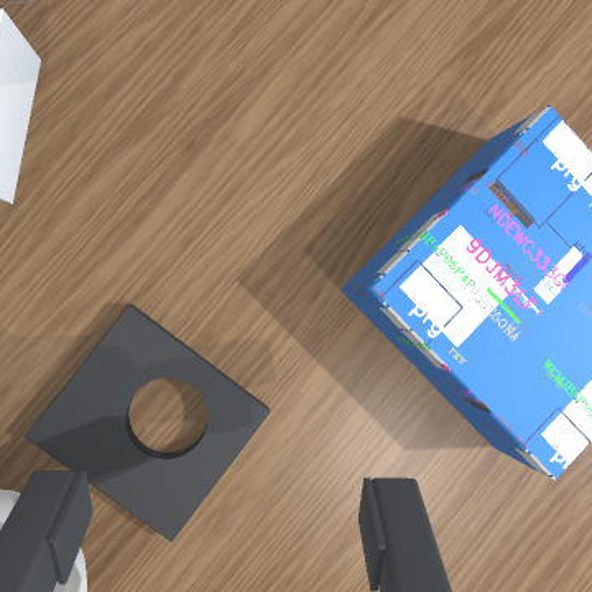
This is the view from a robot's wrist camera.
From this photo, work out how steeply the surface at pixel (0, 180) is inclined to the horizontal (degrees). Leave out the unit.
90

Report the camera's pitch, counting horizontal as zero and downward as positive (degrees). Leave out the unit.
81

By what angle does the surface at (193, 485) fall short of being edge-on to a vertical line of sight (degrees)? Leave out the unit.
90

